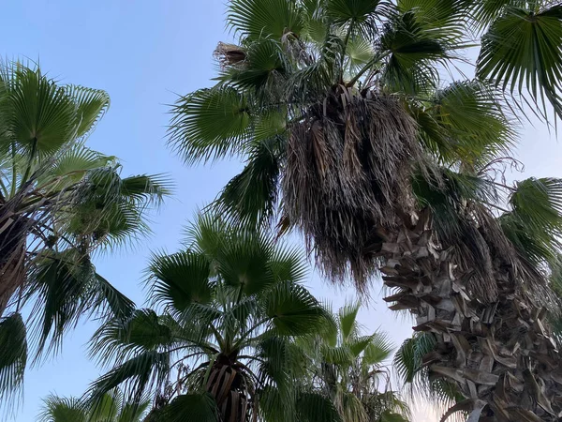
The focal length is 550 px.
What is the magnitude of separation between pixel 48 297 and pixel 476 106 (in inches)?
185

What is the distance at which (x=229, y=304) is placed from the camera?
6.60m

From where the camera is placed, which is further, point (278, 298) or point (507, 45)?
point (278, 298)

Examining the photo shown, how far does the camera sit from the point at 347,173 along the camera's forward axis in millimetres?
4656

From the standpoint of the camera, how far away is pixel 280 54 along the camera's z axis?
538 centimetres

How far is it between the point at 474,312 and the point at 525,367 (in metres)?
0.56

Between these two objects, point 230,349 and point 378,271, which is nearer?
point 378,271

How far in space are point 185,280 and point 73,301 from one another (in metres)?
1.32

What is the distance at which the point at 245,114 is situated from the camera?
6.14 m

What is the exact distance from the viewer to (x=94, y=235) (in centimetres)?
631

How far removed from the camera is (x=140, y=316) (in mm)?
5934

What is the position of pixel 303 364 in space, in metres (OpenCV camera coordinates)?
(0.23, 1.63, 5.90)

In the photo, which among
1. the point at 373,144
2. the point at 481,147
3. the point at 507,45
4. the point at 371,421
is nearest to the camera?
the point at 507,45

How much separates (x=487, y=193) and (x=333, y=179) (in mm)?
1696

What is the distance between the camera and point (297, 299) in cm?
613

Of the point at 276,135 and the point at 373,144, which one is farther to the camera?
the point at 276,135

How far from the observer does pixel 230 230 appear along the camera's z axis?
20.6ft

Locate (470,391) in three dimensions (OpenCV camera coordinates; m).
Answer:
(1.46, 1.39, 4.27)

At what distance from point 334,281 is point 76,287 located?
104 inches

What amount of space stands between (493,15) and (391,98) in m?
1.09

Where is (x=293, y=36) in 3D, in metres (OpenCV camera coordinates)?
(0.13, -1.85, 5.87)

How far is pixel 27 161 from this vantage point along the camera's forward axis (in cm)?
576

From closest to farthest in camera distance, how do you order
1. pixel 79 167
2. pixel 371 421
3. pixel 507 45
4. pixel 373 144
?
pixel 507 45 → pixel 373 144 → pixel 79 167 → pixel 371 421
